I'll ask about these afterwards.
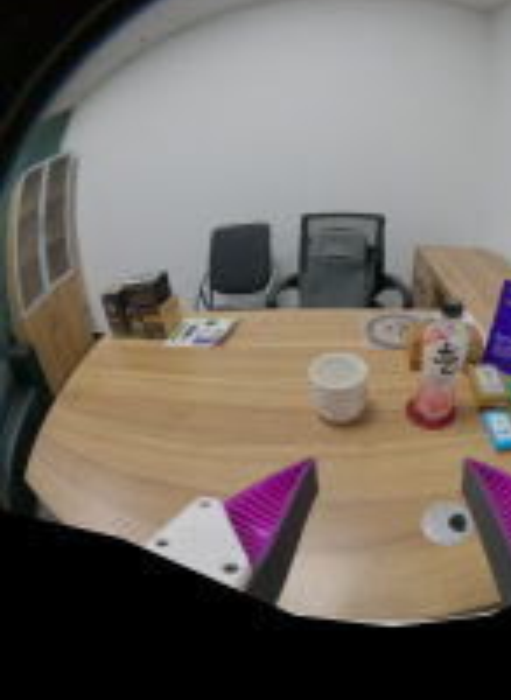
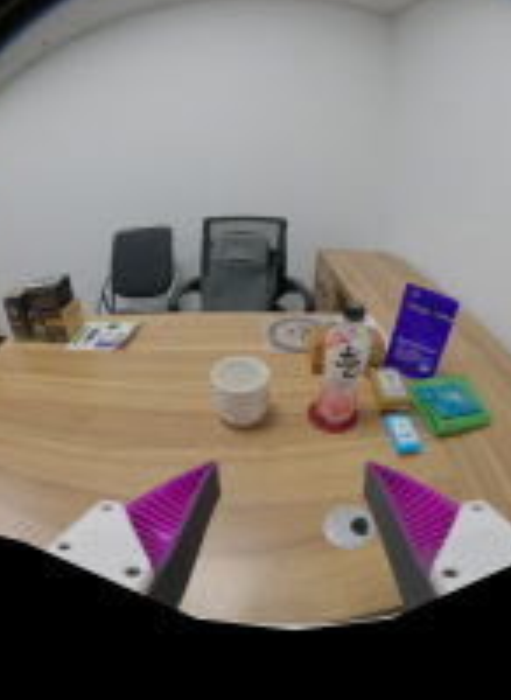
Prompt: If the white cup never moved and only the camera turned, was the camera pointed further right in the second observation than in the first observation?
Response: Yes.

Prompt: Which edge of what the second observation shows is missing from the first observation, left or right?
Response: Right.

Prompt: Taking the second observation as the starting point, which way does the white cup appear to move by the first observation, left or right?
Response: Right.

